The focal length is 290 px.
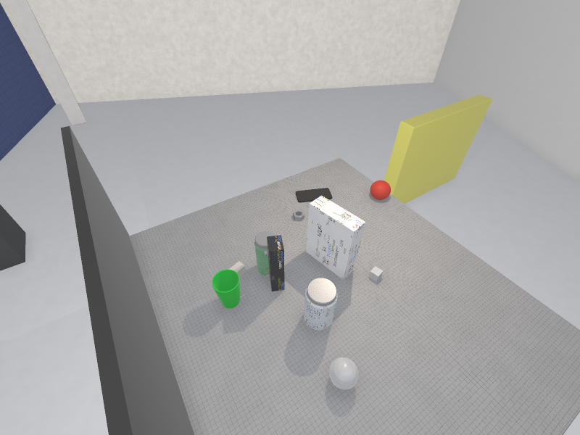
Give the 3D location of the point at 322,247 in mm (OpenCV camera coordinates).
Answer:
(100, 93, 904)

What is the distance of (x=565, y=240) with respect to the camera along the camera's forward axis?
1.94m

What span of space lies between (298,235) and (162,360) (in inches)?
22.38

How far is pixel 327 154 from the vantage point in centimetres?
268.9

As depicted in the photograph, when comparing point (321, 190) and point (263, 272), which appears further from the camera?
point (321, 190)

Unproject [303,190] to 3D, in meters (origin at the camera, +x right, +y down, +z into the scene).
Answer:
(0.056, -0.113, 1.217)

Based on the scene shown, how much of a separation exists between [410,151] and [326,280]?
1.36 meters

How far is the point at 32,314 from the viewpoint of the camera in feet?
5.05

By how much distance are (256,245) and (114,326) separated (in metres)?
0.47

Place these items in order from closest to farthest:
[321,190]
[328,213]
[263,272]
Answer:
[328,213], [263,272], [321,190]

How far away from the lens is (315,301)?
2.304 ft

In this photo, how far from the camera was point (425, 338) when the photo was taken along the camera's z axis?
0.78 metres

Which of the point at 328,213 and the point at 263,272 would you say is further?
the point at 263,272

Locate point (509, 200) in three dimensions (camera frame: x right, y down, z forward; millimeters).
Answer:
(1671, -130, 2233)

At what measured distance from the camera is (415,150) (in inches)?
71.84

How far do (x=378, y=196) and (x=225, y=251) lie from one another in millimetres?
621

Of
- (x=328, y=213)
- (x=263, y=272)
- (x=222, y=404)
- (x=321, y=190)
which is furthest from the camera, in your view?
(x=321, y=190)

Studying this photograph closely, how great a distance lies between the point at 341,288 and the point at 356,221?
229 millimetres

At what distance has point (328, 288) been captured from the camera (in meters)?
0.73

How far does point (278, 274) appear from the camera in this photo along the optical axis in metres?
0.82

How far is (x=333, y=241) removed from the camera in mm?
845

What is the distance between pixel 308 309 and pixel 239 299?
8.63 inches

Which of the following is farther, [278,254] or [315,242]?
[315,242]
